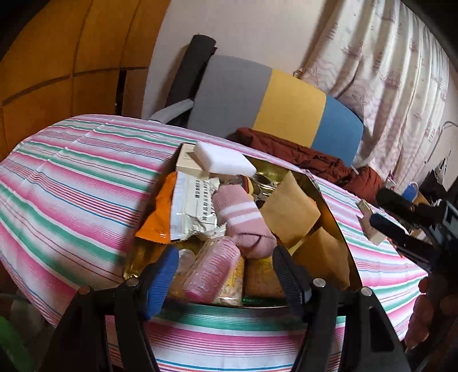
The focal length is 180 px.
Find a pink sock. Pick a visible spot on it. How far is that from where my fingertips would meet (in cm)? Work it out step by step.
Where the fingertips would meet: pixel (224, 245), depth ≈ 13.1 cm
Pink sock: pixel (234, 208), depth ≈ 19.1 cm
Ahead = object depth − fingertip depth = 19.1 − 13.1 = 6.0 cm
Right of the fingertips ≈ 1.1 cm
Down from the fingertips ≈ -2.5 cm
Total distance = √(ahead² + right² + down²) = √(6.0² + 1.1² + (-2.5)²) = 6.6 cm
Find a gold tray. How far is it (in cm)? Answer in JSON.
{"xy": [143, 252], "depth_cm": 17.5}
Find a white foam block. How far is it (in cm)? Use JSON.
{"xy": [217, 159], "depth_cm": 23.6}
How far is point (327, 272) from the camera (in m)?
0.140
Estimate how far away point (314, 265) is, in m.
0.160
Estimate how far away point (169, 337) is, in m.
0.120
